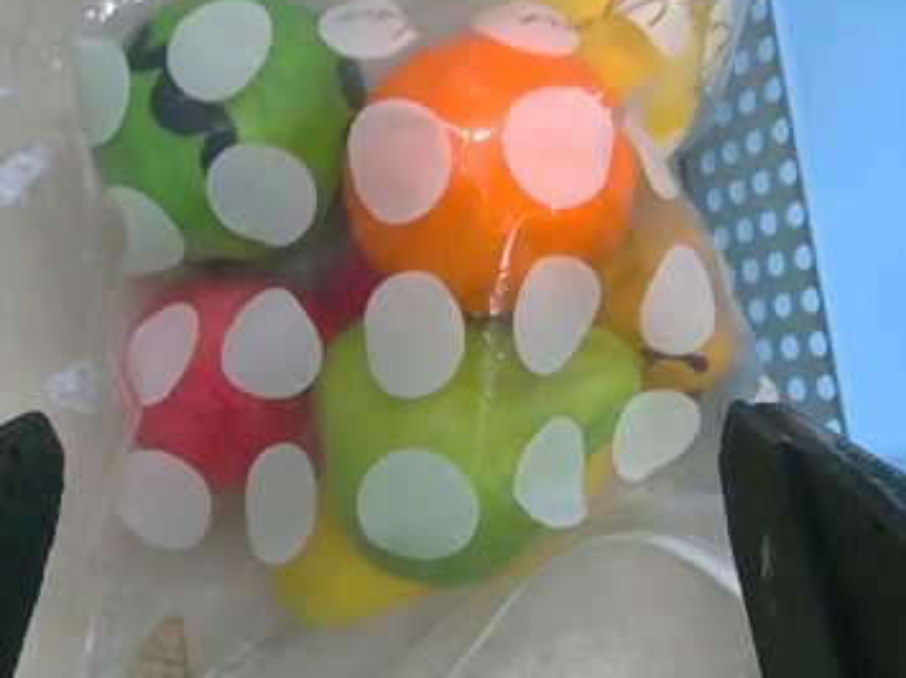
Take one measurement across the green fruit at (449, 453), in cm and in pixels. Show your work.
Real span ≈ 6.6 cm
Edge pixels: (326, 456), (594, 451)
Span in pixels = sqrt((594 - 326)^2 + (456 - 451)^2) = 268 px
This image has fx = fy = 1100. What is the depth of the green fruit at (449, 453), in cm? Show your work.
Depth = focal length * real span / span in pixels = 1100 * 6.6 / 268 = 27.1 cm
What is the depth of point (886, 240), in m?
0.479
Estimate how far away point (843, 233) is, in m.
0.471
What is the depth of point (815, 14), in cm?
48.5
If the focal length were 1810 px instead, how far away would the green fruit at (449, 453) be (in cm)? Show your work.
Depth = focal length * real span / span in pixels = 1810 * 6.6 / 268 = 44.6 cm
